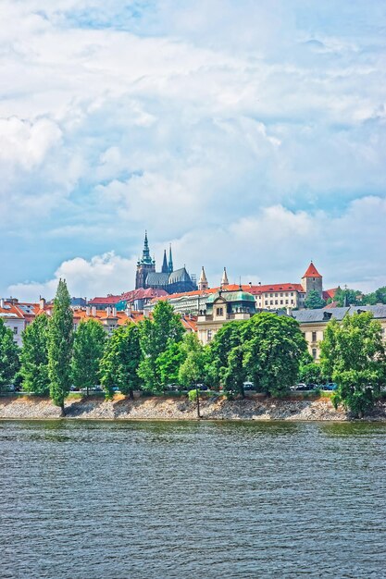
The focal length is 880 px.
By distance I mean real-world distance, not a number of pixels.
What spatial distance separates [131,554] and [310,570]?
7559mm

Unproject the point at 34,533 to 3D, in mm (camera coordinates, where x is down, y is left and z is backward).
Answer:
(11204, 7271, -40469)

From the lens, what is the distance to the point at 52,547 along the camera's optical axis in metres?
37.9

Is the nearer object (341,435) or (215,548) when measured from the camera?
(215,548)

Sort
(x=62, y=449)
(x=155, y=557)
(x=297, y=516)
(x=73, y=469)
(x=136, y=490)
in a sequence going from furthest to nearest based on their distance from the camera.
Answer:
(x=62, y=449) → (x=73, y=469) → (x=136, y=490) → (x=297, y=516) → (x=155, y=557)

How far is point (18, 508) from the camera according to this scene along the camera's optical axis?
46312 mm

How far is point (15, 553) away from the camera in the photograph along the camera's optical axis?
121 ft

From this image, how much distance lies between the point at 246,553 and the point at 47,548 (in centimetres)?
848

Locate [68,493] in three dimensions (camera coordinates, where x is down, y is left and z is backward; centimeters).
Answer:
(1179, 722, -5091)

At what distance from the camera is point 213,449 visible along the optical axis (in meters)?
71.3

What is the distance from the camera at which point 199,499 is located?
48.2m

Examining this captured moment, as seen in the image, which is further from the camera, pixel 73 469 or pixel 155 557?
pixel 73 469

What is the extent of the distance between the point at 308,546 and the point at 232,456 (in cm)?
2833

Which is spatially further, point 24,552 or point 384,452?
point 384,452

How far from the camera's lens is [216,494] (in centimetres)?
4981

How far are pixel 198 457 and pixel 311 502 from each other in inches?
782

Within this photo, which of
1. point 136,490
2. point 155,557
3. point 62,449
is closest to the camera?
point 155,557

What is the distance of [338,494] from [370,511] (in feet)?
16.0

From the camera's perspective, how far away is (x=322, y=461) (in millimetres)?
61438

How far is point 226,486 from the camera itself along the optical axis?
52.6 meters

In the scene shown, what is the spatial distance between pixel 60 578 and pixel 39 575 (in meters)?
0.93

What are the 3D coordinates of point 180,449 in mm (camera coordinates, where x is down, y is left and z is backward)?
(13000, 974, -71312)

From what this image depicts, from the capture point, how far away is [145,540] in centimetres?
3897
